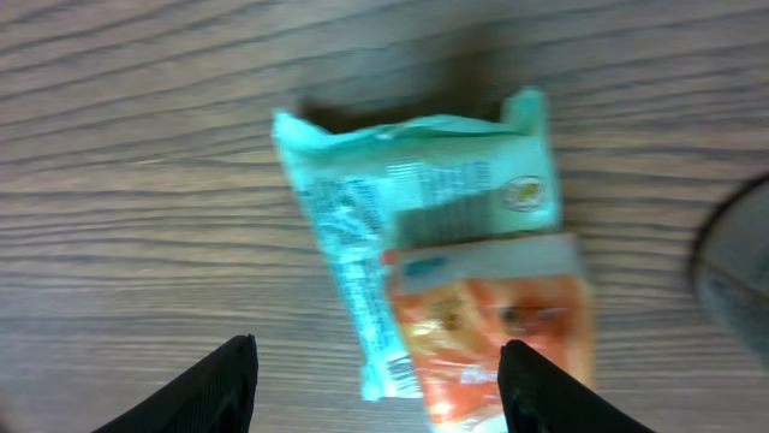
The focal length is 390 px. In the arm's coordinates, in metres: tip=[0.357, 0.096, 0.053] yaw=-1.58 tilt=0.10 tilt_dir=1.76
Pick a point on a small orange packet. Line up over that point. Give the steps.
Small orange packet: pixel (482, 294)
Going straight down, the gripper lands at: (386, 316)
Gap right in the picture: about 0.025 m
Gap up in the picture: about 0.011 m
Picture right, in the arm's axes = (cos(yaw), sin(yaw)) = (cos(-1.58), sin(-1.58)) = (-0.009, -1.000)
Picture up, in the arm's axes = (-sin(yaw), cos(yaw)) = (1.000, -0.009)
Move = gap right * picture right + gap up * picture up = 0.025 * (-0.009, -1.000) + 0.011 * (1.000, -0.009) = (0.011, -0.025) m
New position = tip + move = (0.357, 0.096) + (0.011, -0.025) = (0.368, 0.071) m
Length of the move = sqrt(0.011^2 + (-0.025)^2) = 0.027 m
Lined up to begin with (within 0.02 m)? 0.027 >= 0.02, so no
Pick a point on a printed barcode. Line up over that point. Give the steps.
Printed barcode: pixel (399, 366)
Going straight down, the gripper lands at: (386, 316)
Gap right in the picture: about 0.003 m
Gap up in the picture: about -0.044 m
Picture right, in the arm's axes = (cos(yaw), sin(yaw)) = (cos(-1.58), sin(-1.58)) = (-0.009, -1.000)
Picture up, in the arm's axes = (-sin(yaw), cos(yaw)) = (1.000, -0.009)
Move = gap right * picture right + gap up * picture up = 0.003 * (-0.009, -1.000) + (-0.044) * (1.000, -0.009) = (-0.044, -0.003) m
New position = tip + move = (0.357, 0.096) + (-0.044, -0.003) = (0.313, 0.093) m
Length of the move = sqrt((-0.044)^2 + (-0.003)^2) = 0.044 m
Lined up to begin with (within 0.02 m)? 0.044 >= 0.02, so no
